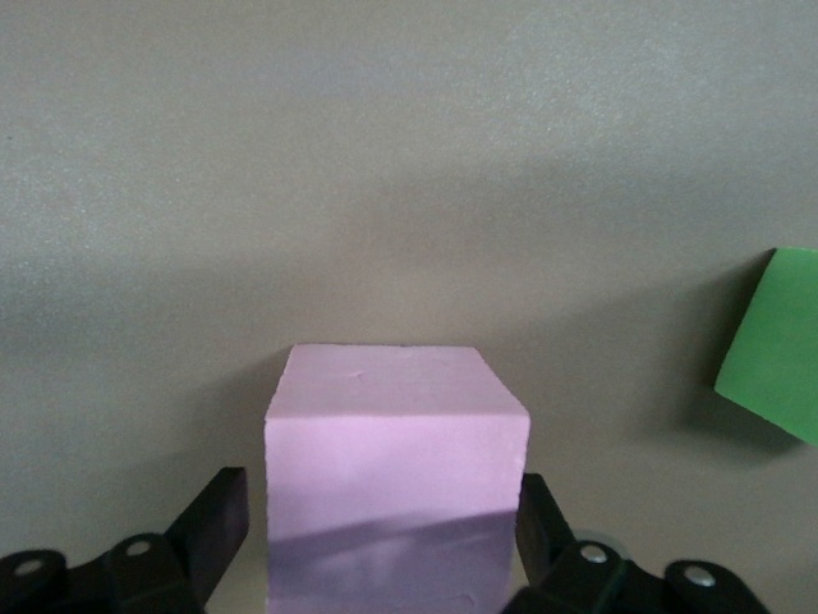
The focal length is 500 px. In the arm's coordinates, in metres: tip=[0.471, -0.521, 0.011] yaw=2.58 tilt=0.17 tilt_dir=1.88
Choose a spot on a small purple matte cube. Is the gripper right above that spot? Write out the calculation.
Small purple matte cube: pixel (396, 444)
Spot straight below the gripper: (381, 499)
Gap right in the picture ≈ 0.002 m
Gap up in the picture ≈ 0.040 m
Picture right, in the arm's axes = (cos(yaw), sin(yaw)) = (cos(2.58), sin(2.58)) = (-0.846, 0.533)
Picture up, in the arm's axes = (-sin(yaw), cos(yaw)) = (-0.533, -0.846)
Move = gap right * picture right + gap up * picture up = 0.002 * (-0.846, 0.533) + 0.040 * (-0.533, -0.846) = (-0.023, -0.033) m
Goal = tip + move = (0.471, -0.521) + (-0.023, -0.033) = (0.448, -0.554) m
Distance to move = sqrt((-0.023)^2 + (-0.033)^2) = 0.040 m
Lined up (within 0.02 m)? 0.040 >= 0.02, so no
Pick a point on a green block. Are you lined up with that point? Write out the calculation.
Green block: pixel (768, 374)
Spot straight below the gripper: (381, 499)
Gap right in the picture ≈ 0.138 m
Gap up in the picture ≈ 0.035 m
Picture right, in the arm's axes = (cos(yaw), sin(yaw)) = (cos(2.58), sin(2.58)) = (-0.846, 0.533)
Picture up, in the arm's axes = (-sin(yaw), cos(yaw)) = (-0.533, -0.846)
Move = gap right * picture right + gap up * picture up = 0.138 * (-0.846, 0.533) + 0.035 * (-0.533, -0.846) = (-0.135, 0.044) m
Goal = tip + move = (0.471, -0.521) + (-0.135, 0.044) = (0.336, -0.477) m
Distance to move = sqrt((-0.135)^2 + 0.044^2) = 0.142 m
Lined up (within 0.02 m)? 0.142 >= 0.02, so no
